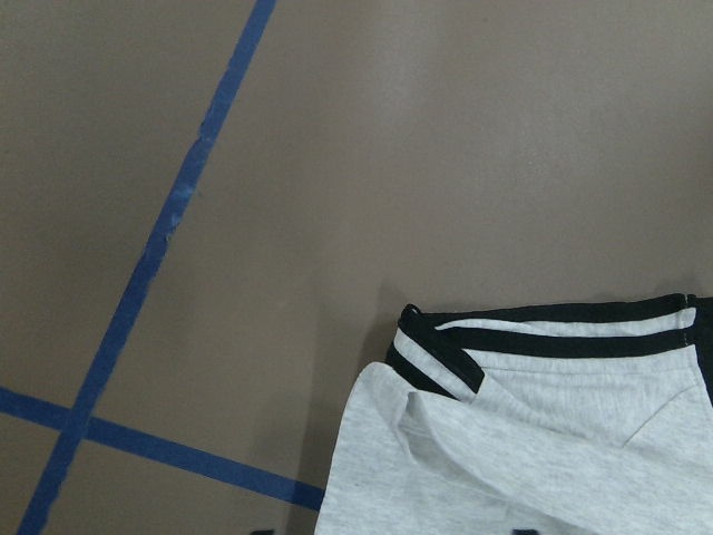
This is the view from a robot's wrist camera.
**What's the distance from my viewpoint to the spot at pixel (245,365) in centimeters?**
The depth is 24.5cm.

**Please give distance of the spot at pixel (46,422) from the spot at pixel (154,23). (in centimeters)**
I'd say 19.9cm.

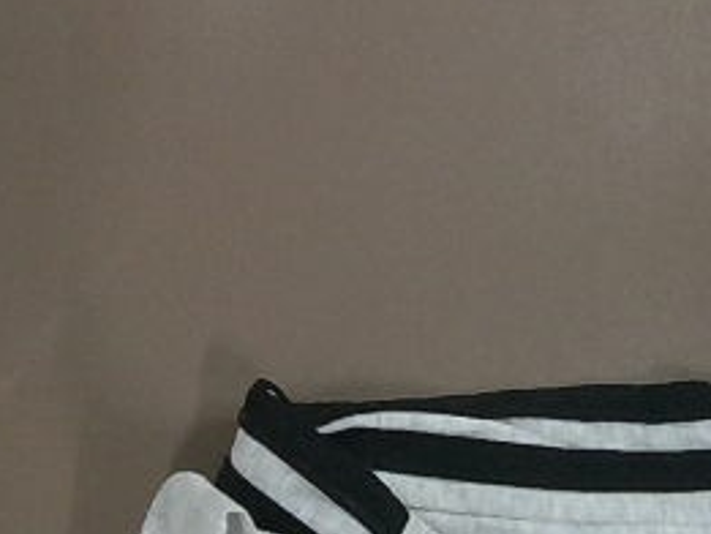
**What's the distance from my viewpoint to the spot at pixel (619,420) in centimeters?**
The depth is 34.7cm.

**Please give distance of the spot at pixel (194,292) from the spot at pixel (434,442). (in centimeters)**
I'd say 7.3cm.

